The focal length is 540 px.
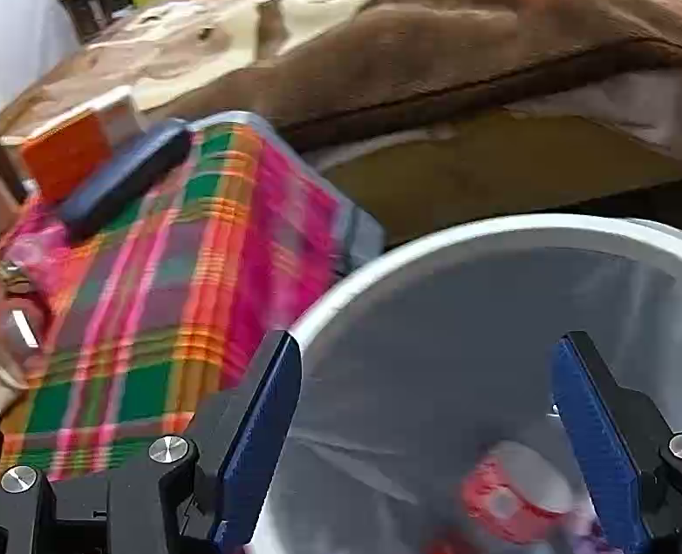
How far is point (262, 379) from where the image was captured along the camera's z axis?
0.339 feet

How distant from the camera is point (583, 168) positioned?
636mm

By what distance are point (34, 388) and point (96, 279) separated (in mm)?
100

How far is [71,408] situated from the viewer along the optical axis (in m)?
0.282

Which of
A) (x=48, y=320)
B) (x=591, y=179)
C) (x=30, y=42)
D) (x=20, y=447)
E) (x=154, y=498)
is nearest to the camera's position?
(x=154, y=498)

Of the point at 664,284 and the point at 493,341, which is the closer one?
the point at 664,284

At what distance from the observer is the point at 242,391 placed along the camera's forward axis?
10.0cm

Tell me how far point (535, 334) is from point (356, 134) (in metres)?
0.436

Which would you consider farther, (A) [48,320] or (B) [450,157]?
(B) [450,157]

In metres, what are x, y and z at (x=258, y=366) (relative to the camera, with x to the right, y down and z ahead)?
(-0.017, 0.018, 0.108)

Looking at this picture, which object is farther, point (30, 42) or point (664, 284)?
point (30, 42)

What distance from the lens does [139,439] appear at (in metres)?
0.252

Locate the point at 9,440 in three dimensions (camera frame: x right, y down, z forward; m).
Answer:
(-0.208, 0.106, 0.277)

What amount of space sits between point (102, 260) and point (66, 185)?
0.503 feet

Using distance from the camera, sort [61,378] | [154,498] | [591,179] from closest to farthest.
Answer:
1. [154,498]
2. [61,378]
3. [591,179]

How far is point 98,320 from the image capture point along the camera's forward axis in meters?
0.333

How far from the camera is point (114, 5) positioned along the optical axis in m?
2.305

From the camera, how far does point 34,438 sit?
27.3 cm

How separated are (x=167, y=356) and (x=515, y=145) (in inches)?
20.17

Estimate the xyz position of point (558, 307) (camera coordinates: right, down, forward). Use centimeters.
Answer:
(11.9, 1.9, 28.1)

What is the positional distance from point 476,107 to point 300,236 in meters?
0.304

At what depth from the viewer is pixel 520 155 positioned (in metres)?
0.641

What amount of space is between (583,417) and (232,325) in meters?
0.252
